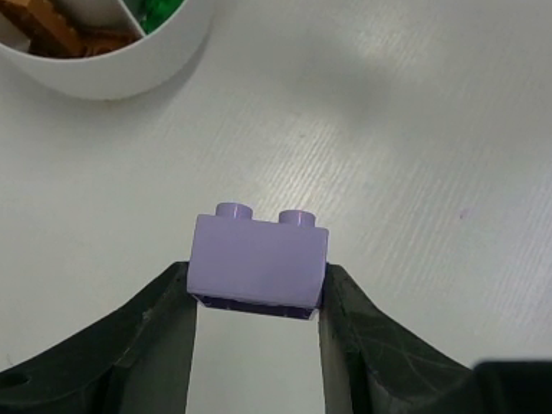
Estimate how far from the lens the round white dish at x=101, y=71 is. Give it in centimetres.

30.7cm.

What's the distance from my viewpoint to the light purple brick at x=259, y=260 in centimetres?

12.9cm.

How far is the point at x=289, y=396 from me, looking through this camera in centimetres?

36.5cm.

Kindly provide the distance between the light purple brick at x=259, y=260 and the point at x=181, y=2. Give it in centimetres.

23.7cm.

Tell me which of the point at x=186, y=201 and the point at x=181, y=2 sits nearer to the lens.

The point at x=181, y=2.

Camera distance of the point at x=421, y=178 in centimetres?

38.7cm.

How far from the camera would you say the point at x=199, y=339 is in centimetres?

36.6cm.

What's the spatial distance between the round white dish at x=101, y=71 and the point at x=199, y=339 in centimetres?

17.8cm.

